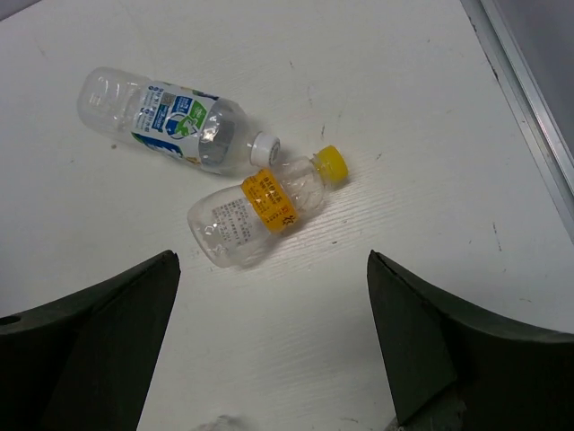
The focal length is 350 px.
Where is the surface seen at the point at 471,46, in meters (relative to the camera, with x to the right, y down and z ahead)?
(0.175, -0.166, 0.330)

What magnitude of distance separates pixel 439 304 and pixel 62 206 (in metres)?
0.432

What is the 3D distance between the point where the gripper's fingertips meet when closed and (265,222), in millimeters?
154

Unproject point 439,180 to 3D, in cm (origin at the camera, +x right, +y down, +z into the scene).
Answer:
(14.0, -3.7, 32.4)

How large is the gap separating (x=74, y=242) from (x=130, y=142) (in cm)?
13.4

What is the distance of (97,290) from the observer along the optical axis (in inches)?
3.90

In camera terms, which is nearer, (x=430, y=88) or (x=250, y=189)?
(x=250, y=189)

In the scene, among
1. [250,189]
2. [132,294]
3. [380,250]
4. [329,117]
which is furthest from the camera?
[329,117]

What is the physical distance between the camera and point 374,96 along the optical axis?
34.3 centimetres

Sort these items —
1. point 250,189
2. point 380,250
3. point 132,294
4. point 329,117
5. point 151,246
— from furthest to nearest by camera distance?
1. point 151,246
2. point 329,117
3. point 380,250
4. point 250,189
5. point 132,294

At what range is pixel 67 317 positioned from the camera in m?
0.079

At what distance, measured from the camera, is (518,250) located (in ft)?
1.001

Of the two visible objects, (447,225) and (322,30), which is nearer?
(447,225)

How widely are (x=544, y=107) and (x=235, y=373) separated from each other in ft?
1.258

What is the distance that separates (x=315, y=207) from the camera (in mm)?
341

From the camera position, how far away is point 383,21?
0.348 m

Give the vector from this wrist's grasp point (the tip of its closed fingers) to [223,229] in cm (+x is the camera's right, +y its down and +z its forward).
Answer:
(-4.9, -0.9, 15.6)

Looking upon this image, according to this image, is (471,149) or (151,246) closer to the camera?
(471,149)

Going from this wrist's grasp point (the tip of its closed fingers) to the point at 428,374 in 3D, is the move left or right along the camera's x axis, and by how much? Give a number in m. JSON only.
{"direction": "right", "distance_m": 0.041}

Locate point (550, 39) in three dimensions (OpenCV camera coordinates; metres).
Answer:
(0.239, -0.165, 0.316)

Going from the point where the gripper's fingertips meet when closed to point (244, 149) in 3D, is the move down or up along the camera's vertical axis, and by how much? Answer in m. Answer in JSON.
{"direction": "up", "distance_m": 0.082}

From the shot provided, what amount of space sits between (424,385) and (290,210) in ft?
0.733

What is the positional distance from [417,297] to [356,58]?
316 millimetres

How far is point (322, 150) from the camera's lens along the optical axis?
1.064ft

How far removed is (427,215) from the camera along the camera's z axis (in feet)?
1.059

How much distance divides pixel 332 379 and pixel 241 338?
0.094 metres

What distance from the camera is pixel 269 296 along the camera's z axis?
344 mm
